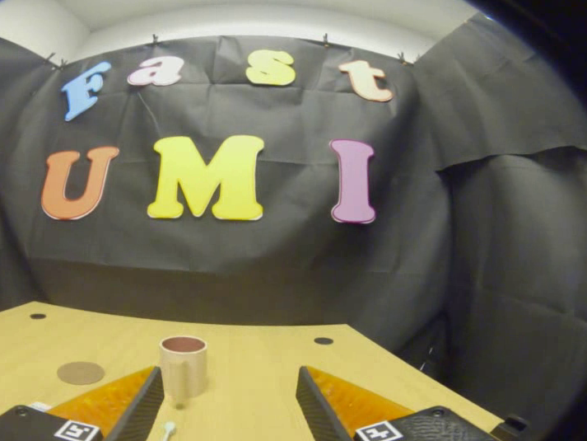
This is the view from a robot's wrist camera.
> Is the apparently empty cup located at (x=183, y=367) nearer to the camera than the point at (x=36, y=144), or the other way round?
The apparently empty cup located at (x=183, y=367)
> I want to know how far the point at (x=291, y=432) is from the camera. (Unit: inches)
10.2 in
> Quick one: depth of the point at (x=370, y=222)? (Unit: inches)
32.5 in
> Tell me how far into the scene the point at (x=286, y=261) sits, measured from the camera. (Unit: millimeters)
778 mm
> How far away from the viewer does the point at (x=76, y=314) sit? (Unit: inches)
22.2 in
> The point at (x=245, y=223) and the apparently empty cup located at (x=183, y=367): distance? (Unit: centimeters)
53.5 cm
